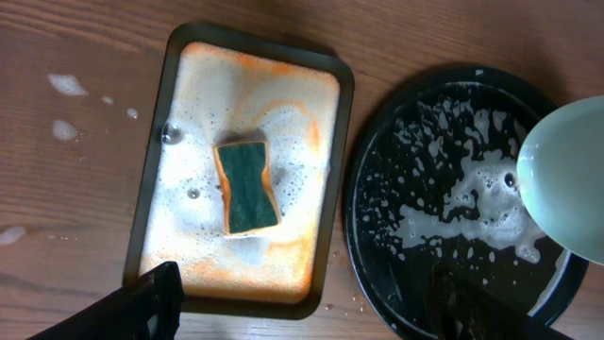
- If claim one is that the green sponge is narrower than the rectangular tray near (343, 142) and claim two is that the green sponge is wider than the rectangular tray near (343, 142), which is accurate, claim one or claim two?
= claim one
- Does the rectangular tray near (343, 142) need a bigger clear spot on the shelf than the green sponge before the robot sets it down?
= yes
